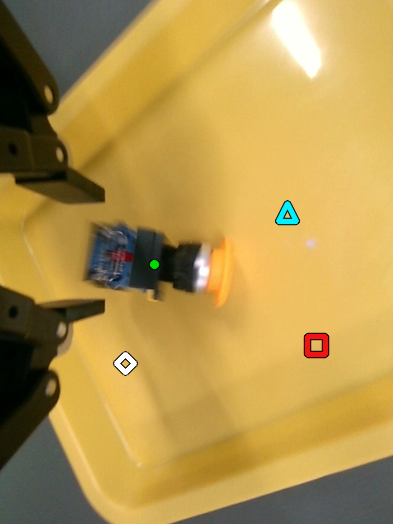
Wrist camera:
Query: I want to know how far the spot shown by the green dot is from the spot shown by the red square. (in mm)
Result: 105 mm or so.
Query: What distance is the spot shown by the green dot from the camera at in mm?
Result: Its depth is about 184 mm.
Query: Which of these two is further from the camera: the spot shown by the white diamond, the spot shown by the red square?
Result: the spot shown by the white diamond
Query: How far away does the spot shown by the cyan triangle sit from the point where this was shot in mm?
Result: Approximately 185 mm.
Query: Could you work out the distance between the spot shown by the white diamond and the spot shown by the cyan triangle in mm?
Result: It's about 154 mm.
